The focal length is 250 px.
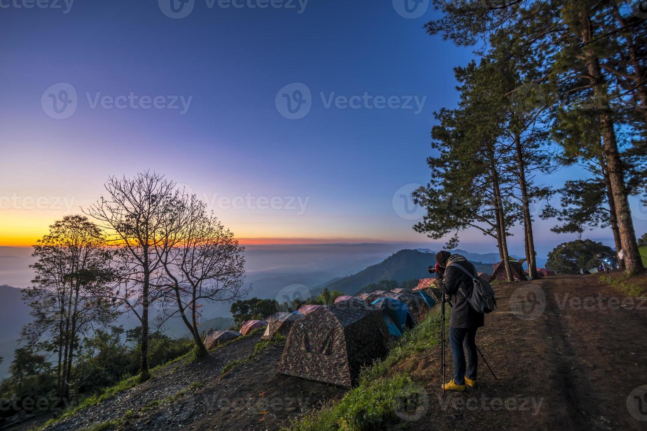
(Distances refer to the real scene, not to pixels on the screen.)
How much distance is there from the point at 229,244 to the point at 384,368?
12.2 metres

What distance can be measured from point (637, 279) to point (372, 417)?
11.0 metres

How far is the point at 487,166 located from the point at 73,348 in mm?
29912

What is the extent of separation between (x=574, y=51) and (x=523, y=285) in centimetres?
1113

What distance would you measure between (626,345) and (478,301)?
14.0ft

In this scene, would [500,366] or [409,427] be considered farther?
[500,366]

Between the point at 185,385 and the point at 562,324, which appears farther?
the point at 185,385

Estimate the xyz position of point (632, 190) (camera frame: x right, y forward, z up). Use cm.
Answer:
(1116, 906, 90)

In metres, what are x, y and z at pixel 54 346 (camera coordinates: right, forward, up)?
(-18.83, 17.56, -9.21)

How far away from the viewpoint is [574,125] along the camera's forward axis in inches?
288

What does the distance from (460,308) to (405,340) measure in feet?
18.1

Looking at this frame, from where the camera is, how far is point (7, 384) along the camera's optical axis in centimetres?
1752

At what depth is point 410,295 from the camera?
1730 centimetres

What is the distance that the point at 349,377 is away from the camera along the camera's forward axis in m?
7.07

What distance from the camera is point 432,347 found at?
673cm

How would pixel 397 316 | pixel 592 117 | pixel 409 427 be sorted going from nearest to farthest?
pixel 409 427 → pixel 592 117 → pixel 397 316

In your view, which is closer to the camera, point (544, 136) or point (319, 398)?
point (319, 398)

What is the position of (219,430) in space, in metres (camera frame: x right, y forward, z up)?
(-2.37, 5.71, -4.90)

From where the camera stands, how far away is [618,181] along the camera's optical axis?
8.82m

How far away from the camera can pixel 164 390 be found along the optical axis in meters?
10.1

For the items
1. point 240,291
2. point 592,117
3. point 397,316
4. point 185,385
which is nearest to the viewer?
point 592,117

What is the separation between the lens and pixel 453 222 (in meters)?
17.5

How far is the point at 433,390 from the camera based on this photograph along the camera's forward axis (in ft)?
14.5
